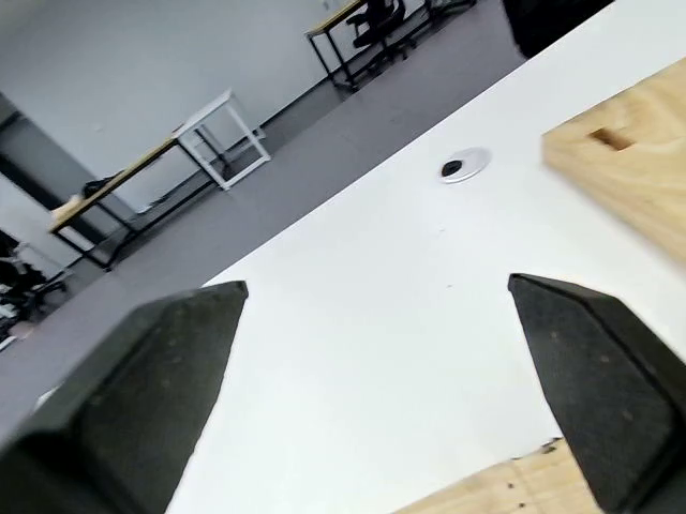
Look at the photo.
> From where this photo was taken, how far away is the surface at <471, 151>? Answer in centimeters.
around 40.7 centimeters
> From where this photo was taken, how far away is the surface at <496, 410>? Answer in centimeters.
around 19.5 centimeters
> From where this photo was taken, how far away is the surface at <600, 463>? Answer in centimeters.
around 6.2 centimeters
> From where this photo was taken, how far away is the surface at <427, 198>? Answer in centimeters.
around 38.7 centimeters
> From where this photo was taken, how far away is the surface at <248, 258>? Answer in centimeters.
around 52.4 centimeters
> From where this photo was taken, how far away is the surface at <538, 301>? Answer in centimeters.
around 8.0 centimeters
